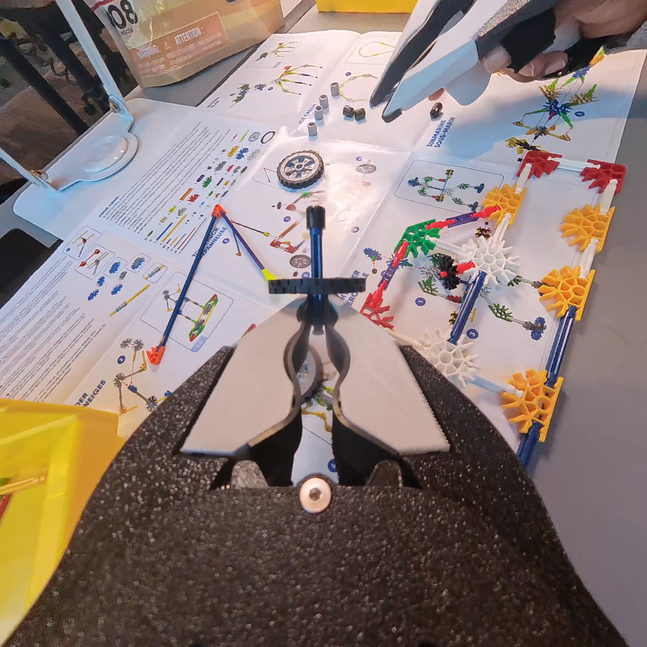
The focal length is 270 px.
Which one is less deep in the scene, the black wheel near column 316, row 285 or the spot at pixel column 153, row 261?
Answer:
the black wheel near column 316, row 285
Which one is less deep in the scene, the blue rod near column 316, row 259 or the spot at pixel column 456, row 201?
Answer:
the blue rod near column 316, row 259
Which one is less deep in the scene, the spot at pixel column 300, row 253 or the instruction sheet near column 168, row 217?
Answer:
the spot at pixel column 300, row 253
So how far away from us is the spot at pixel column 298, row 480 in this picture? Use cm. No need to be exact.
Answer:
around 16 cm
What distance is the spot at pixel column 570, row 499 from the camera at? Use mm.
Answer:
around 133 mm
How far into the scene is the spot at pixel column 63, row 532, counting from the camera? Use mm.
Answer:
around 123 mm
